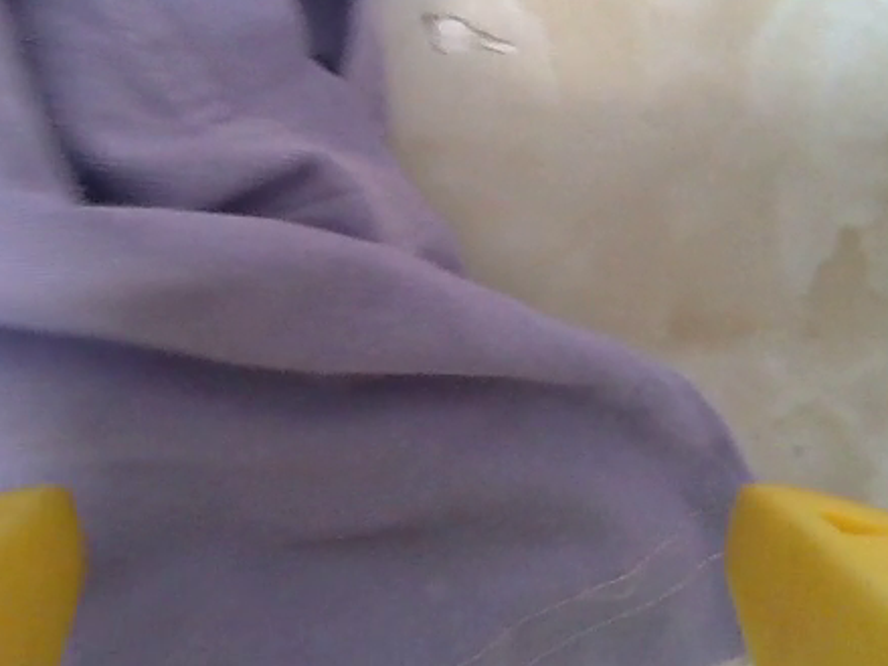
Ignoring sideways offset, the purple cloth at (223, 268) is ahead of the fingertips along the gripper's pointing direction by 10 mm.
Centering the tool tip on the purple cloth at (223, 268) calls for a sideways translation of 21 mm to the left.
